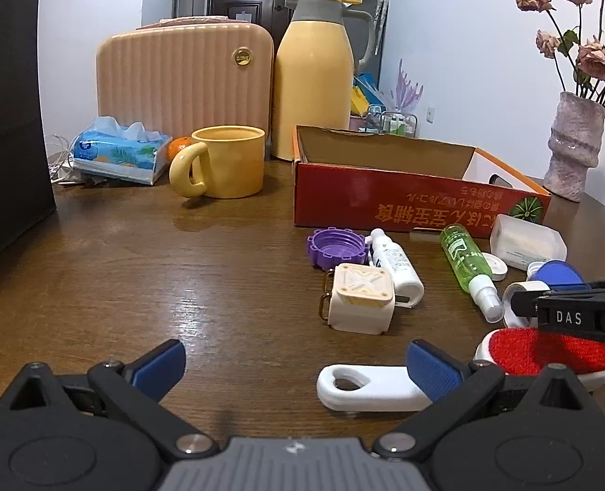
which one closer to camera, the surface at column 236, row 367 or the surface at column 571, row 210?
The surface at column 236, row 367.
How far is the surface at column 379, row 231 located from the surface at column 546, row 471?
~0.292 m.
What's the depth to the surface at column 364, row 157?
~0.557 m.
Guess how far the surface at column 310, row 282 is from the lens.
~0.285 m.
